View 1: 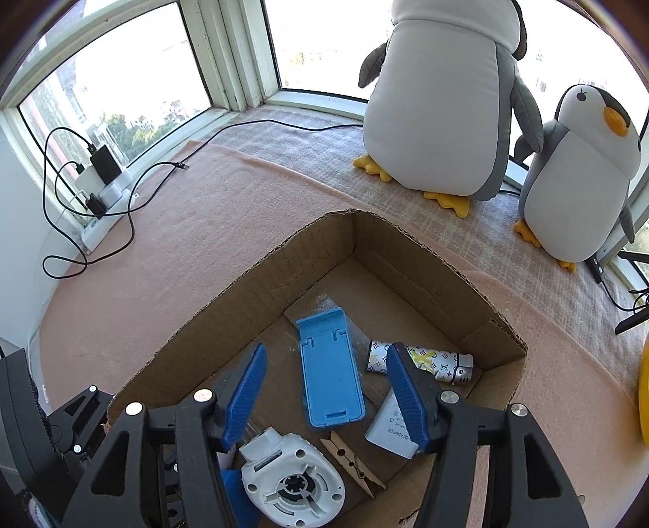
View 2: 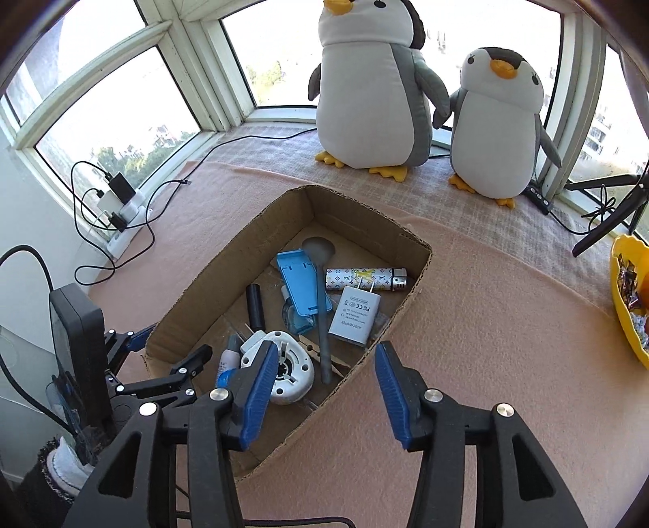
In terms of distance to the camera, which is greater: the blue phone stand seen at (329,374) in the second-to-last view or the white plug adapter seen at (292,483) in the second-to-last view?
The blue phone stand
